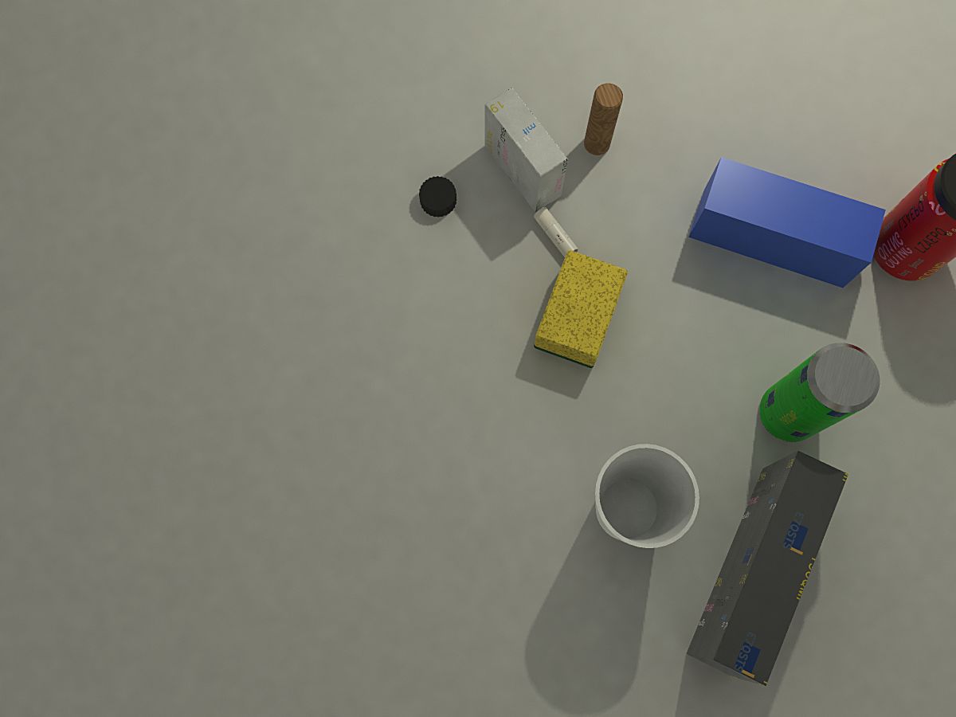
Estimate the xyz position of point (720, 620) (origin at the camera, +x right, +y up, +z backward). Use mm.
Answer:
(183, -197, -708)

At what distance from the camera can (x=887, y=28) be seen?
91.6cm

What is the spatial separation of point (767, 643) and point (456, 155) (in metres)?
0.501

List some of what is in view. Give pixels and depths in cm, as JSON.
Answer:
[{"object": "cup", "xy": [646, 496], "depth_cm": 79.7}, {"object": "can", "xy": [820, 393], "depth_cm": 68.7}]

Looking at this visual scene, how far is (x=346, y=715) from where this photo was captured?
75.8 centimetres

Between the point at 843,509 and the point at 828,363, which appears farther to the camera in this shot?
the point at 843,509

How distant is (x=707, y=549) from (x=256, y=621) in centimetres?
38.0

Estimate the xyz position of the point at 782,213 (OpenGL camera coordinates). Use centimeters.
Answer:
(25.8, 12.3, -79.8)

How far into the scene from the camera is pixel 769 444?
2.664ft

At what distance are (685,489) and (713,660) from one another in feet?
0.412

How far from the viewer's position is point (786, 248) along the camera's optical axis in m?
0.814

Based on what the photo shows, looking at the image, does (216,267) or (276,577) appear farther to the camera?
(216,267)

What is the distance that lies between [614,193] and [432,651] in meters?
0.437

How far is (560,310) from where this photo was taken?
2.650ft

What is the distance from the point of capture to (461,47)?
91.4 centimetres

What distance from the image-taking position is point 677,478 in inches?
28.78

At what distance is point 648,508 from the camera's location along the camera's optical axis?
2.607 feet

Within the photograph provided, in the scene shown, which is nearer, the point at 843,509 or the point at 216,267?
the point at 843,509
